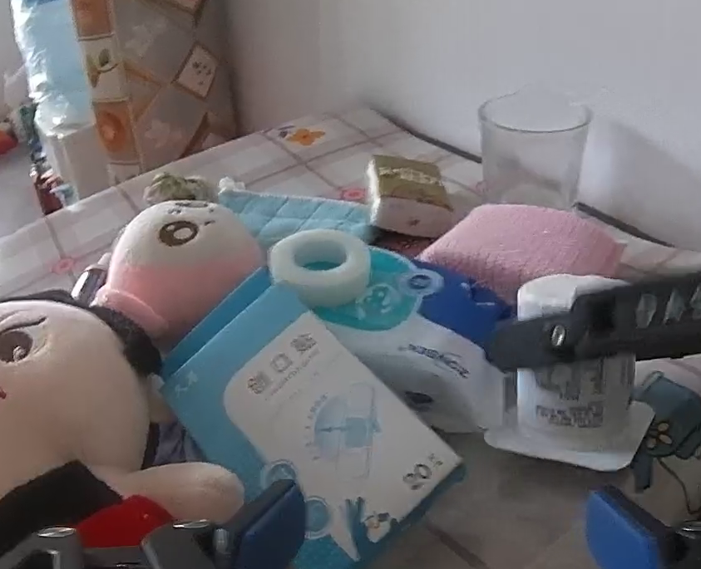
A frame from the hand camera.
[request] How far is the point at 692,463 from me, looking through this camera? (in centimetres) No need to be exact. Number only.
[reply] 22
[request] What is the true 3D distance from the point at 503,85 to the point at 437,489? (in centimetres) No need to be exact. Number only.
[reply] 36
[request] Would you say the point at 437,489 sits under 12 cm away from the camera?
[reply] nope
